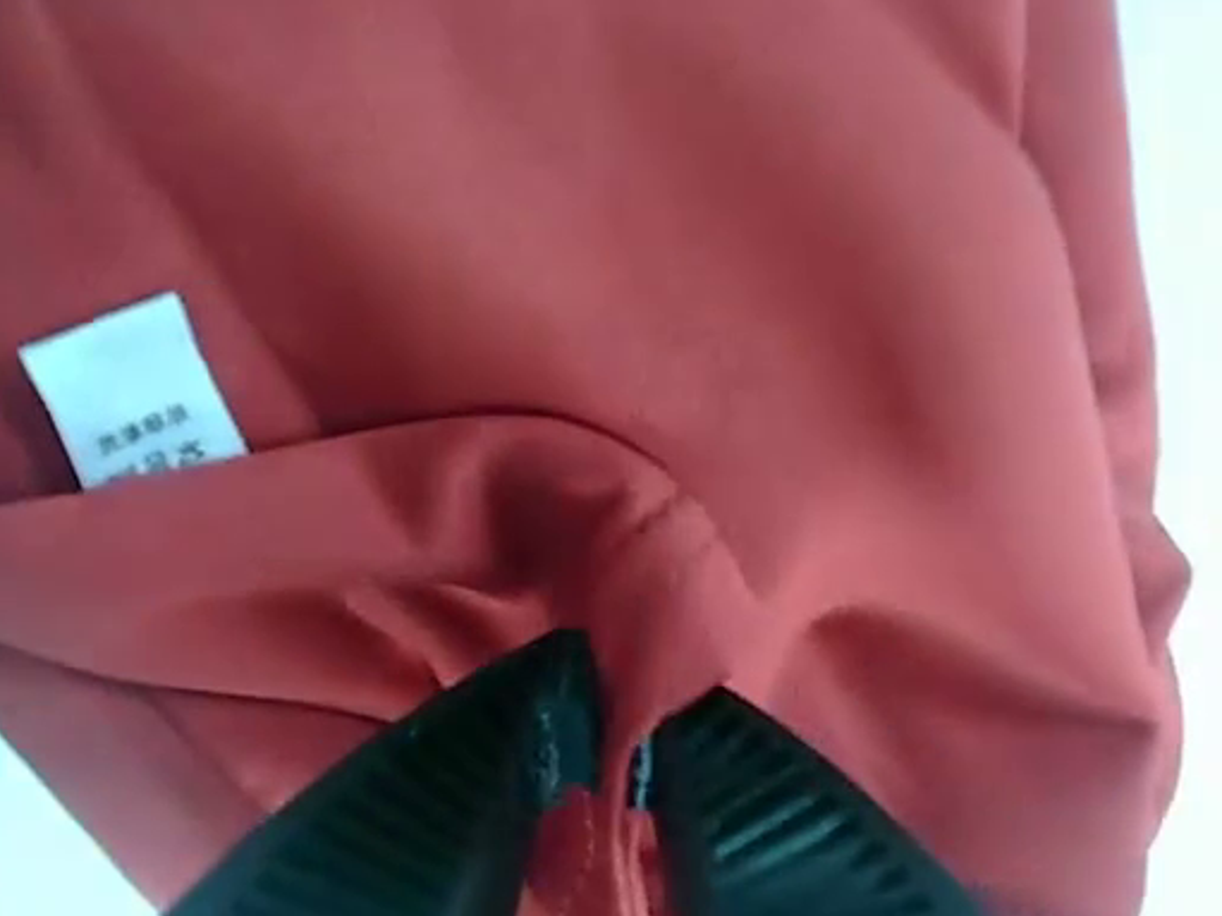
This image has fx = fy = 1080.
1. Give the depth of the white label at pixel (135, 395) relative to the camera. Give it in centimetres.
12.7 cm.
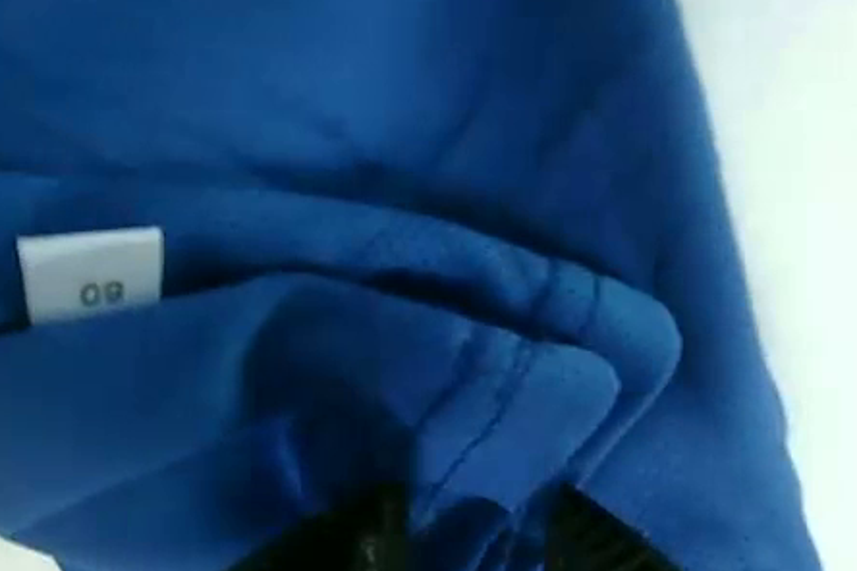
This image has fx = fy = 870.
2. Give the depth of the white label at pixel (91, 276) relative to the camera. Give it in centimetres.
12.7 cm.
